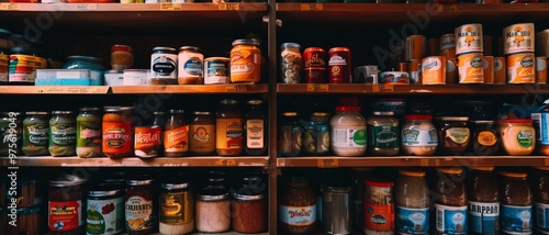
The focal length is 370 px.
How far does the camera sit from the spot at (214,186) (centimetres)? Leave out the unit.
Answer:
107.1
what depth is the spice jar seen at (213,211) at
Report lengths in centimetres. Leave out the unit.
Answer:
103.3
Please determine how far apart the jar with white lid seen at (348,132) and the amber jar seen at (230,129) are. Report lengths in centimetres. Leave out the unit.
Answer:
32.6
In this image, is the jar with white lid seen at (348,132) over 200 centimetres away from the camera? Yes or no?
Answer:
No
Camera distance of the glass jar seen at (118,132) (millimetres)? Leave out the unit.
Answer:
988
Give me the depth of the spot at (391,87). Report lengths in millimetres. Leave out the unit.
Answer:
980
